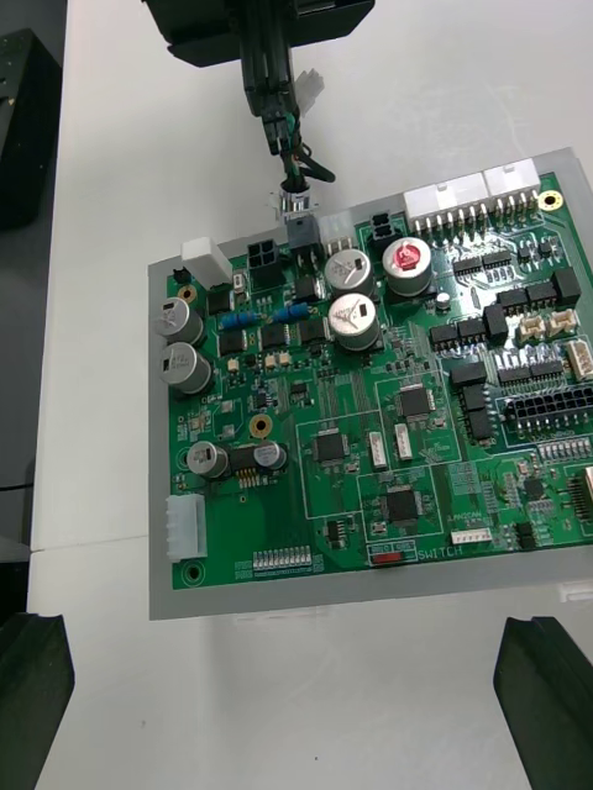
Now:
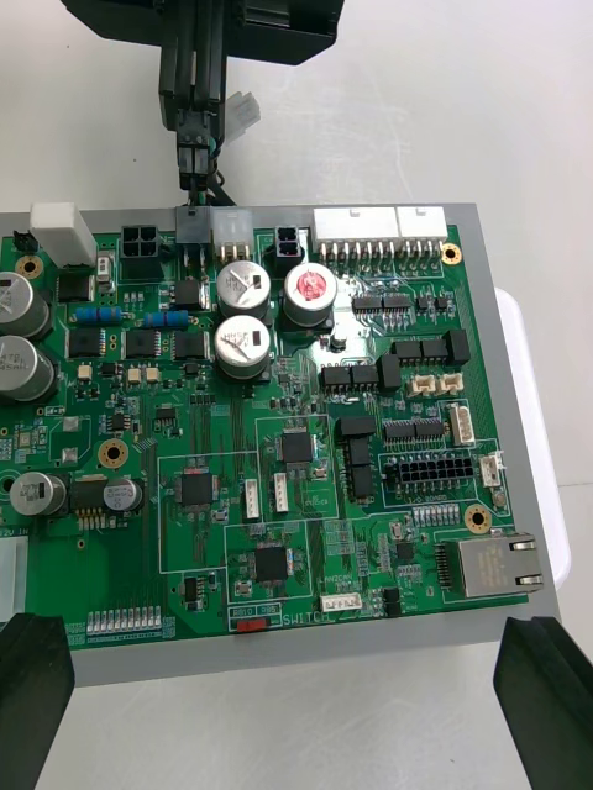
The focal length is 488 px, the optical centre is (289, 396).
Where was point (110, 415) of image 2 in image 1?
[255, 395]
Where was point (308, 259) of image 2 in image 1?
[406, 239]
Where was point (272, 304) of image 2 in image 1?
[378, 283]
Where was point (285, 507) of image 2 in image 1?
[409, 455]
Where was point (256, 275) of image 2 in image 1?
[357, 259]
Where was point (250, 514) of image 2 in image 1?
[377, 462]
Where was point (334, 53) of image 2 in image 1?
[432, 58]
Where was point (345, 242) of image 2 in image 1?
[437, 215]
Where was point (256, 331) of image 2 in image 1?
[362, 304]
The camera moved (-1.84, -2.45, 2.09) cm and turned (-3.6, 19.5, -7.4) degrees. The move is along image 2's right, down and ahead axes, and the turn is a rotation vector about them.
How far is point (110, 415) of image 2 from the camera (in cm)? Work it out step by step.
Same point in image 1: (255, 395)
Lens distortion: small
Corrected for the turn = (255, 395) rotated by (3.6, -19.5, 7.4) degrees = (80, 346)
Disparity in y = 346 - 415 = -69 px
Pixels from centre = 346 - 396 = -50 px
Depth = (focal length * move down - pixels from centre * move ahead) / disparity = (488 * (-2.45) - (-50) * 2.09) / (-69) = (-1195.6 - (-104.5)) / (-69) = -1091.1 / (-69) = 15.8 cm
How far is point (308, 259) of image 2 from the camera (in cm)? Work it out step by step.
Same point in image 1: (406, 239)
Lens distortion: small
Corrected for the turn = (406, 239) rotated by (3.6, -19.5, 7.4) degrees = (260, 215)
Disparity in x = 260 - 308 = -48 px
Pixels from centre = 260 - 289 = -29 px
Depth = (focal length * move right - pixels from centre * move ahead) / disparity = (488 * (-1.84) - (-29) * 2.09) / (-48) = (-897.92 - (-60.61)) / (-48) = -837.31 / (-48) = 17.4 cm
